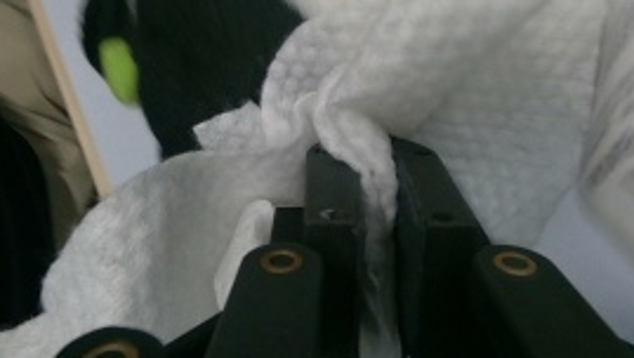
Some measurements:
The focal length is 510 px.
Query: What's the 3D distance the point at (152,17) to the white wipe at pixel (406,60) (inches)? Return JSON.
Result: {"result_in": 2.8}
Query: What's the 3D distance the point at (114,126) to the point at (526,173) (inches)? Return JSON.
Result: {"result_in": 7.6}
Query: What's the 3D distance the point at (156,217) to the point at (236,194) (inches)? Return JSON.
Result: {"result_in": 0.9}
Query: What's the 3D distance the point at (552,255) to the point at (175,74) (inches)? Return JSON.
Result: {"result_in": 6.5}
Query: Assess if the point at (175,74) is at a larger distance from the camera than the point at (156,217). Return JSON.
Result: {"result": true}
